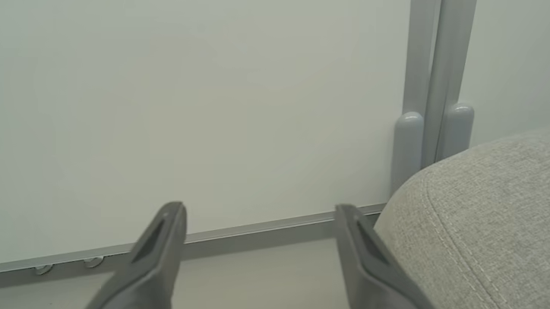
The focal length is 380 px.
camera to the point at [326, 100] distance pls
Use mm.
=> approx. 534 mm
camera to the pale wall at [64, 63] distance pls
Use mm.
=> approx. 456 mm
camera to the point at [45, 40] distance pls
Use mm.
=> approx. 438 mm
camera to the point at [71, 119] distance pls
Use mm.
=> approx. 496 mm
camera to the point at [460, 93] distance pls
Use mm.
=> approx. 562 mm
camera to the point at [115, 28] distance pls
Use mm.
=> approx. 444 mm
